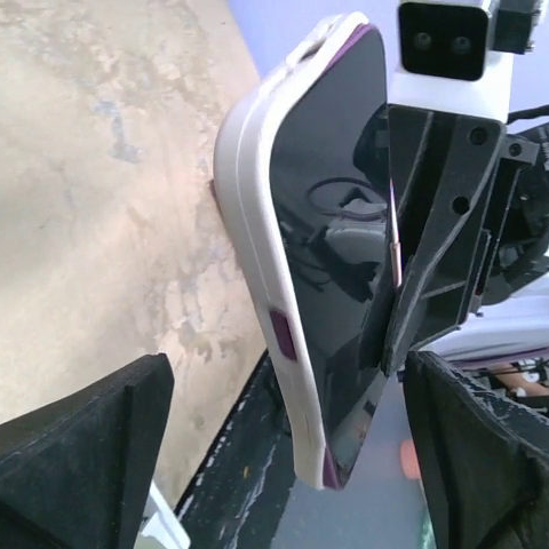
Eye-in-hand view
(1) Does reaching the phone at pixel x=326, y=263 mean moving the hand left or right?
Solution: right
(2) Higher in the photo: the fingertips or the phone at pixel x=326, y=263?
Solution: the phone at pixel x=326, y=263
